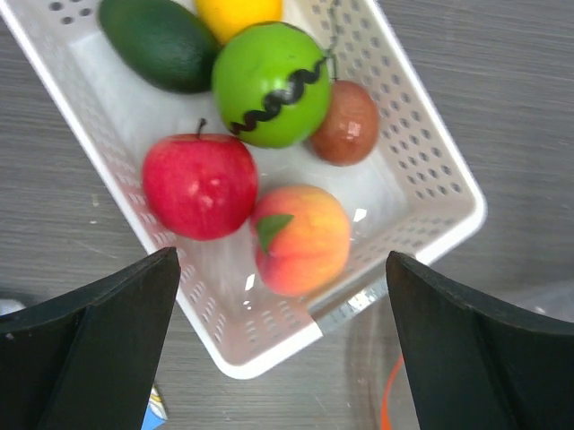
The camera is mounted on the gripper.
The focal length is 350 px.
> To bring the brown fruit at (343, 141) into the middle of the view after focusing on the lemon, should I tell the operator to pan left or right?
right
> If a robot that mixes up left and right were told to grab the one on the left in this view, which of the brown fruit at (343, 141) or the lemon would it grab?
the brown fruit
